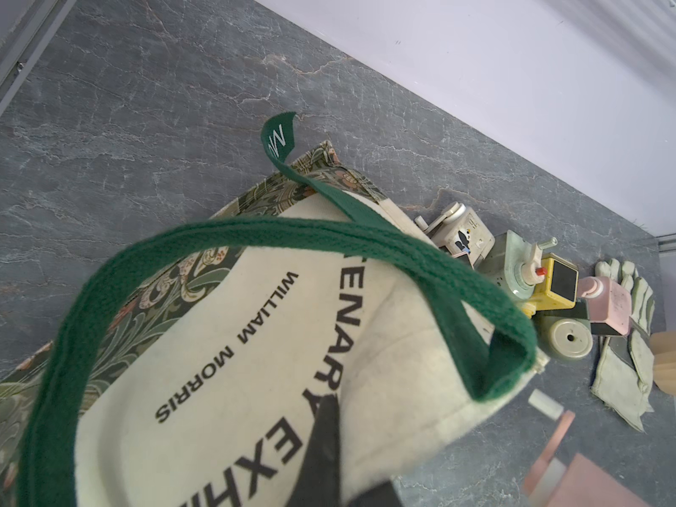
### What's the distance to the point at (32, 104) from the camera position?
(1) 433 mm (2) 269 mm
2

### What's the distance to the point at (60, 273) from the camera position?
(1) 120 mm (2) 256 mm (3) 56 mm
2

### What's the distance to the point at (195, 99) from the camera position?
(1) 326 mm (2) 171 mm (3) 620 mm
1

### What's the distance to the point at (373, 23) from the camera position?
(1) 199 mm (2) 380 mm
2

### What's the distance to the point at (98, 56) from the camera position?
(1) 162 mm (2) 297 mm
2

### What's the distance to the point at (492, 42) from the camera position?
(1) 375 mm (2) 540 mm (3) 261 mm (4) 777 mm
1

